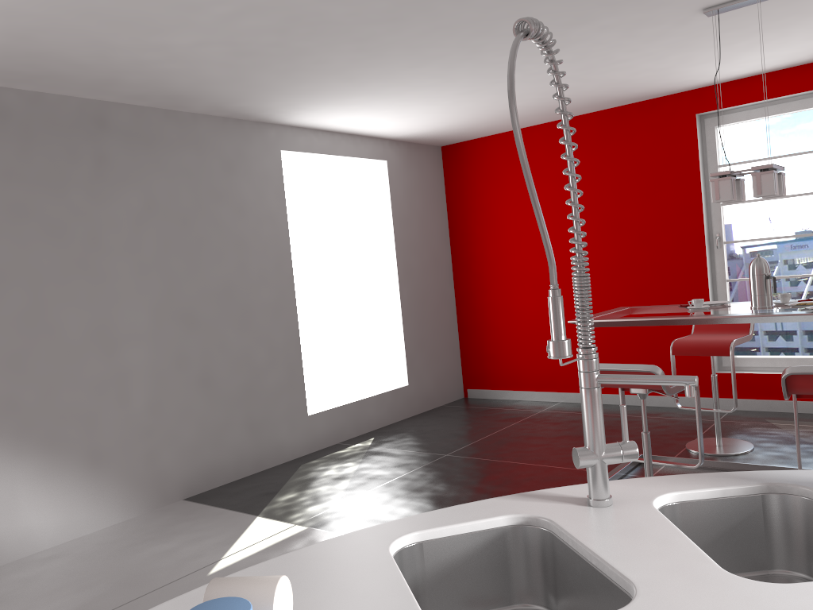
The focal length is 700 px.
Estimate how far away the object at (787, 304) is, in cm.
379.6
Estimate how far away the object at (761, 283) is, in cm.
370.3
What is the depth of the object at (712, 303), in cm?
413.8
